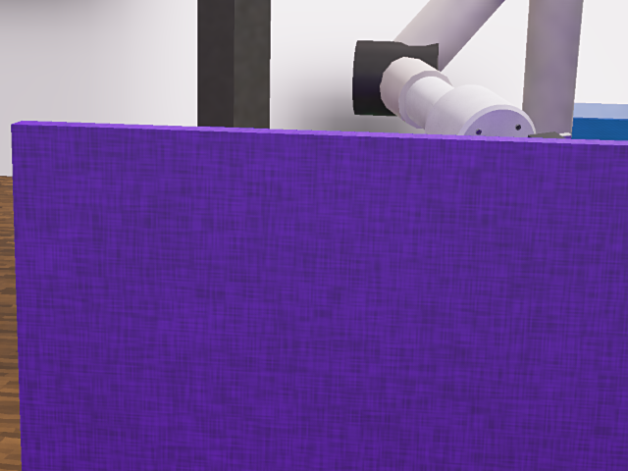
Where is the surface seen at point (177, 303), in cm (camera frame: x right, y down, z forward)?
(-8.4, 4.2, 76.0)

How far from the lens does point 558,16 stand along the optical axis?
1.233 metres

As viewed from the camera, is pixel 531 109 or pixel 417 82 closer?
pixel 417 82

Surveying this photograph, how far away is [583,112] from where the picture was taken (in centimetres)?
448.4

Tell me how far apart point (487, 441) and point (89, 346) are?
25.2 centimetres

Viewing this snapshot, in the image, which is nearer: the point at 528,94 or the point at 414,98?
the point at 414,98

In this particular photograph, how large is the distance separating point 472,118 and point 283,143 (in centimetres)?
27.1

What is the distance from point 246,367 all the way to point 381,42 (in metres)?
0.473

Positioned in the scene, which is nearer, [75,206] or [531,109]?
[75,206]

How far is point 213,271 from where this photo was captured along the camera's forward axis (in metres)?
0.753

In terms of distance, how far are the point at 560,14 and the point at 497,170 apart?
1.832 ft

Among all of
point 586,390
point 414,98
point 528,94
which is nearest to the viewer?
point 586,390

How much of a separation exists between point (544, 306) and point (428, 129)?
30.7 cm

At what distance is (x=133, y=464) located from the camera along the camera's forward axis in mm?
786

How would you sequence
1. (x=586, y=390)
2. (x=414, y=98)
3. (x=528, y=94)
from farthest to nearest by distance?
(x=528, y=94) → (x=414, y=98) → (x=586, y=390)

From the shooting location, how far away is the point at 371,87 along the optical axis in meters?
1.131

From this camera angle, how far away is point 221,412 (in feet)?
2.532

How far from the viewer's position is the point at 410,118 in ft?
3.586

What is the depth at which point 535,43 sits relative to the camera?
1.260 meters

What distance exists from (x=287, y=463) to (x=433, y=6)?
533 mm

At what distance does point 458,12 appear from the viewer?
114.4 centimetres

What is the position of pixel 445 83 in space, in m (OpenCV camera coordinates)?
(0.114, -0.131, 1.070)

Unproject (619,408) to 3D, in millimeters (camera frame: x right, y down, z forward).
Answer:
(183, 104, 744)
